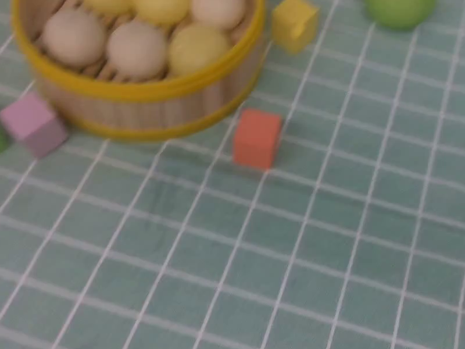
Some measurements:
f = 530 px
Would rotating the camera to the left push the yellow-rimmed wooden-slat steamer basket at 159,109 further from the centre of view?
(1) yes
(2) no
(2)
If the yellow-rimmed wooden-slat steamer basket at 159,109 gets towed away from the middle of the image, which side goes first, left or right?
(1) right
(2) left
(2)
